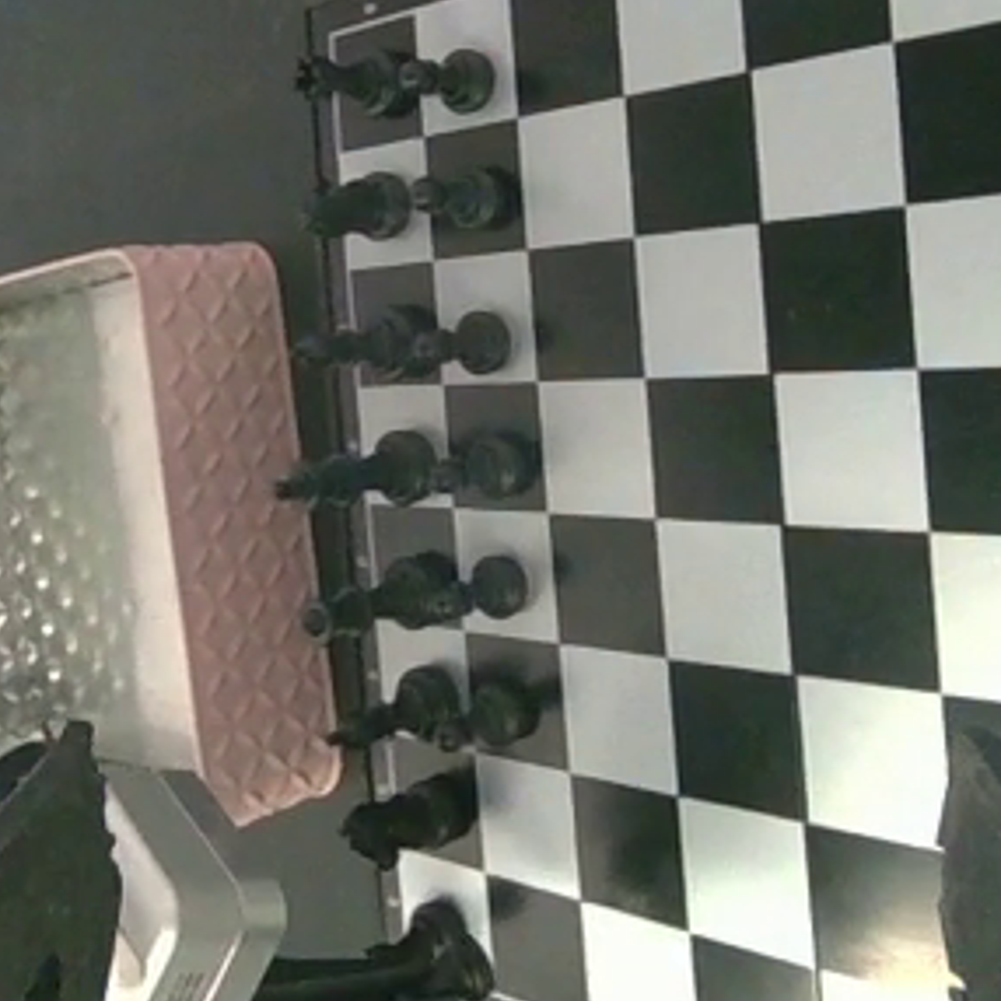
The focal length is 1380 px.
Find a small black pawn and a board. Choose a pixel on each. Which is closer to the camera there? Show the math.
Small black pawn: pixel (435, 810), depth ≈ 35.3 cm
Board: pixel (838, 302), depth ≈ 27.4 cm
Compare the depths: 27.4 < 35.3
Closer: board
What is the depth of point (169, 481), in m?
0.38
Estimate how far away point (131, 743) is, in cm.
48.4
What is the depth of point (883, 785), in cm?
27.4
